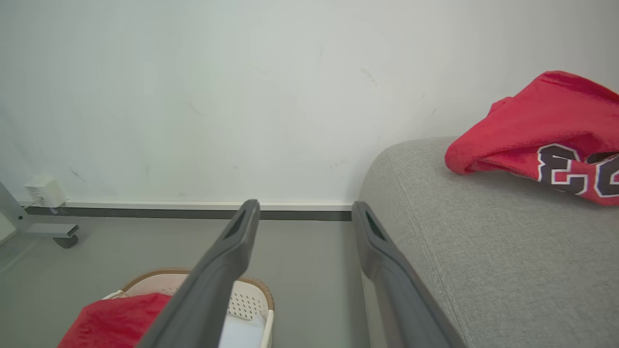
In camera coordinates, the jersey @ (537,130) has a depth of 24.7 cm.
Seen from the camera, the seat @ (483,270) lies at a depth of 21.5 cm.
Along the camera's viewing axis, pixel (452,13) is 44.8 cm out.
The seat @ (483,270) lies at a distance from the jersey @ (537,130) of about 16.9 cm.
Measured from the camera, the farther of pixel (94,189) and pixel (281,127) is pixel (94,189).
